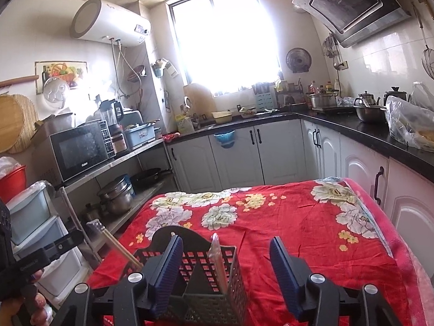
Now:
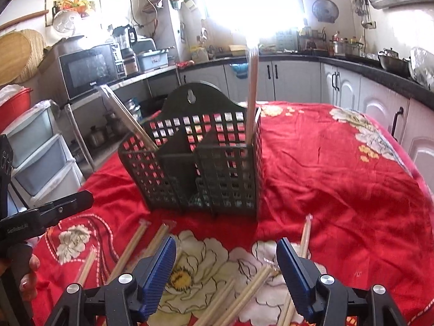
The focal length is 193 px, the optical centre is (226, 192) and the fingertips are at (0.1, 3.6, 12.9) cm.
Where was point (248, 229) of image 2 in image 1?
out of view
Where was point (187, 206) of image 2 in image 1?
[185, 321]
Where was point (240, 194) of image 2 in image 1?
[226, 317]
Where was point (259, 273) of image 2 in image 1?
out of view
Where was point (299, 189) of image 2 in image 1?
[278, 300]
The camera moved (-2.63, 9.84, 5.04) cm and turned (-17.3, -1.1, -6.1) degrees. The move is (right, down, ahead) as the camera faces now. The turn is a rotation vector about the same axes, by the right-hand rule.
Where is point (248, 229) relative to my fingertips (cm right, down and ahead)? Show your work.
In image 1: out of view, so can't triangulate
Depth by eye ≈ 23.4 cm
Right of the camera = (x − centre x) × depth / focal length = (248 − 226) × 23.4 / 193 = 2.7 cm
Down from the camera = (y − centre y) × depth / focal length = (229 − 192) × 23.4 / 193 = 4.5 cm
From the fingertips = (right, down, depth) − fingertips = (2.7, 4.5, 23.4) − (0.1, 3.6, 12.9) = (2.6, 0.9, 10.5) cm
Would the fingertips close on that exact spot? no
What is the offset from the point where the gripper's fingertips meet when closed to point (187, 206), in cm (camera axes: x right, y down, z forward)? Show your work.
In image 1: (185, 321)
Lens distortion: too large to triangulate
Depth by eye ≈ 26.6 cm
Right of the camera = (x − centre x) × depth / focal length = (187 − 226) × 26.6 / 193 = -5.4 cm
Down from the camera = (y − centre y) × depth / focal length = (206 − 192) × 26.6 / 193 = 1.9 cm
From the fingertips = (right, down, depth) − fingertips = (-5.4, 1.9, 26.6) − (0.1, 3.6, 12.9) = (-5.5, -1.7, 13.7) cm
Would the fingertips close on that exact spot? no
